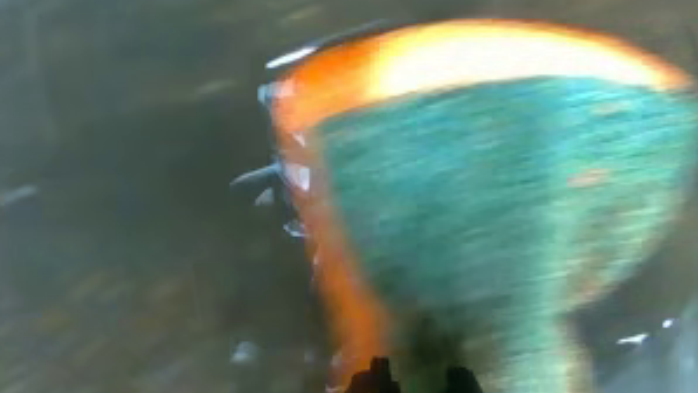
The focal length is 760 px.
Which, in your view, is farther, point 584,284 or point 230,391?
point 230,391

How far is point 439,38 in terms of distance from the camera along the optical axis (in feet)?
0.400

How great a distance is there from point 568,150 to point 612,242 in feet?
0.052

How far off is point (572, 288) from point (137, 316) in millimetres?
66

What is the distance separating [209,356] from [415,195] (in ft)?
0.172

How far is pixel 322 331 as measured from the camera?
5.12 inches

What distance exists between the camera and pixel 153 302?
4.80 inches

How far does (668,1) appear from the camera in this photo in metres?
0.130

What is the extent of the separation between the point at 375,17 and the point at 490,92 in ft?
0.114

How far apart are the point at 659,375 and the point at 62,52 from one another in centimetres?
12.4

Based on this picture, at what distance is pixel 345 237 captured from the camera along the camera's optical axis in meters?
0.097

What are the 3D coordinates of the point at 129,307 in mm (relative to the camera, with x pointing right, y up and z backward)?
(-33, -17, -121)

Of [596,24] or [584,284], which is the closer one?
[584,284]

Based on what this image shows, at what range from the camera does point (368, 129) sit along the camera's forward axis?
3.49 inches

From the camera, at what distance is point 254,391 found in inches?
5.12

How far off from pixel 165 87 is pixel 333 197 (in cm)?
3.5

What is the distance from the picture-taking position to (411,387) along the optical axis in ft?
0.330

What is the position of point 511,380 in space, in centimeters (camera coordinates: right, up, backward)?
(2.2, -2.5, -10.2)

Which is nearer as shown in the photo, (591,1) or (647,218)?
(647,218)

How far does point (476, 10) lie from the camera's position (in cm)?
12.2

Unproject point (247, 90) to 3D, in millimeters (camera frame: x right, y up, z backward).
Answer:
(-15, 16, -117)
